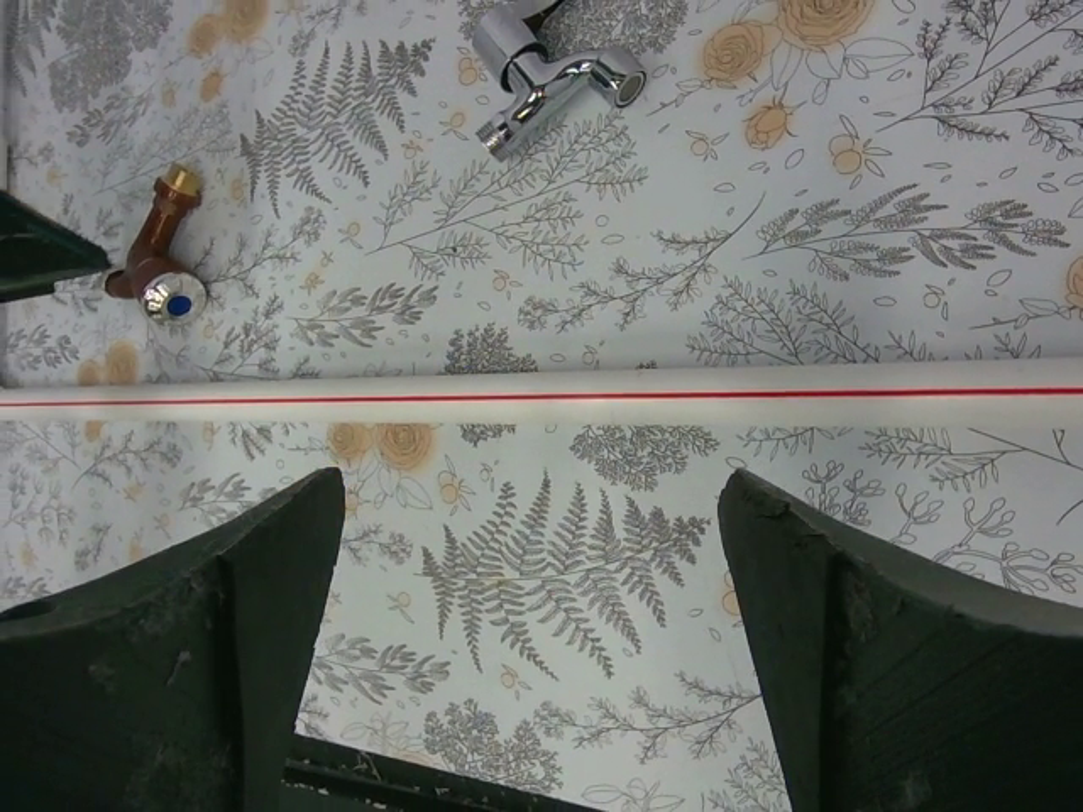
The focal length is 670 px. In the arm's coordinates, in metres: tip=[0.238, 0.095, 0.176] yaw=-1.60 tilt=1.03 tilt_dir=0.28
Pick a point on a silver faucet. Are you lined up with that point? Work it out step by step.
Silver faucet: pixel (510, 49)
Where the gripper would land if it went straight down: (695, 470)
Offset right in the image ≈ -0.076 m
Offset up in the image ≈ 0.201 m
Image right, in the arm's axes = (cos(yaw), sin(yaw)) = (cos(-1.60), sin(-1.60)) = (-0.029, -1.000)
Image up, in the arm's axes = (-sin(yaw), cos(yaw)) = (1.000, -0.029)
Move = offset right * image right + offset up * image up = -0.076 * (-0.029, -1.000) + 0.201 * (1.000, -0.029) = (0.203, 0.070) m
Goal = tip + move = (0.238, 0.095) + (0.203, 0.070) = (0.441, 0.165) m
Distance to move = sqrt(0.203^2 + 0.070^2) = 0.215 m
Lined up (within 0.02 m)? 0.215 >= 0.02, so no
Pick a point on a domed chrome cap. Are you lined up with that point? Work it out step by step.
Domed chrome cap: pixel (175, 300)
Where the gripper would land if it went straight down: (695, 470)
Offset right in the image ≈ -0.324 m
Offset up in the image ≈ 0.108 m
Image right, in the arm's axes = (cos(yaw), sin(yaw)) = (cos(-1.60), sin(-1.60)) = (-0.029, -1.000)
Image up, in the arm's axes = (-sin(yaw), cos(yaw)) = (1.000, -0.029)
Move = offset right * image right + offset up * image up = -0.324 * (-0.029, -1.000) + 0.108 * (1.000, -0.029) = (0.117, 0.321) m
Goal = tip + move = (0.238, 0.095) + (0.117, 0.321) = (0.355, 0.416) m
Distance to move = sqrt(0.117^2 + 0.321^2) = 0.342 m
Lined up (within 0.02 m)? 0.342 >= 0.02, so no
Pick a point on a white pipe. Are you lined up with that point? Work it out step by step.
White pipe: pixel (953, 393)
Where the gripper would land if it went straight down: (695, 470)
Offset right in the image ≈ 0.098 m
Offset up in the image ≈ 0.028 m
Image right, in the arm's axes = (cos(yaw), sin(yaw)) = (cos(-1.60), sin(-1.60)) = (-0.029, -1.000)
Image up, in the arm's axes = (-sin(yaw), cos(yaw)) = (1.000, -0.029)
Move = offset right * image right + offset up * image up = 0.098 * (-0.029, -1.000) + 0.028 * (1.000, -0.029) = (0.025, -0.099) m
Goal = tip + move = (0.238, 0.095) + (0.025, -0.099) = (0.263, -0.004) m
Distance to move = sqrt(0.025^2 + (-0.099)^2) = 0.102 m
Lined up (within 0.02 m)? 0.102 >= 0.02, so no
